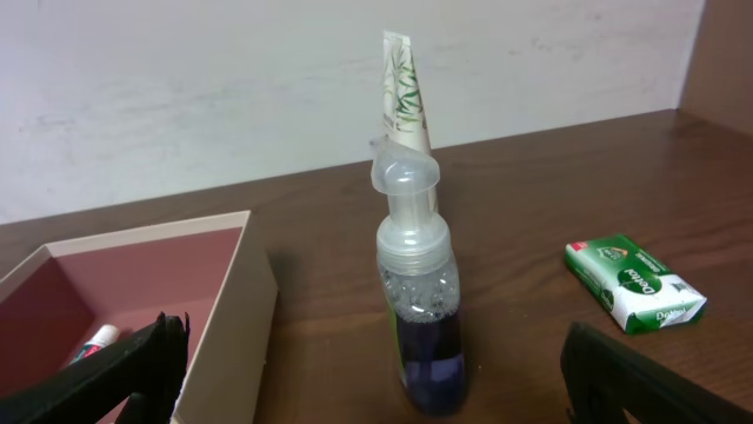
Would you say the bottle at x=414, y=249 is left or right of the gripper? right
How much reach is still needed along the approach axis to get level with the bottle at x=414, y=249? 95 millimetres
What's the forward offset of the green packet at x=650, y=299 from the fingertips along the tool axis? 151 millimetres
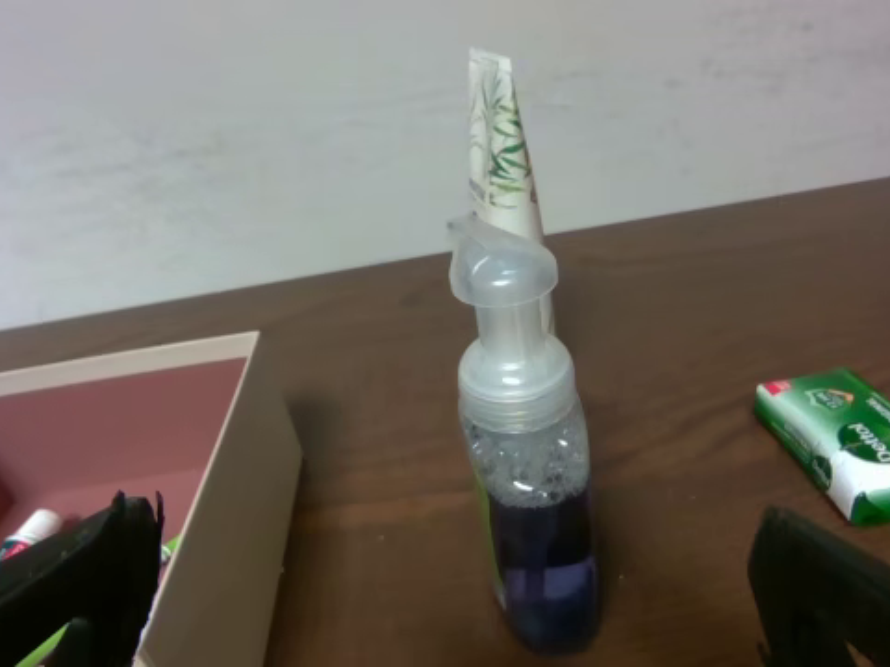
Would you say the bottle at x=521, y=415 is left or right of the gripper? right
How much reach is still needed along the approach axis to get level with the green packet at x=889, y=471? 151 millimetres
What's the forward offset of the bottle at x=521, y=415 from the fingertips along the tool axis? 94 millimetres
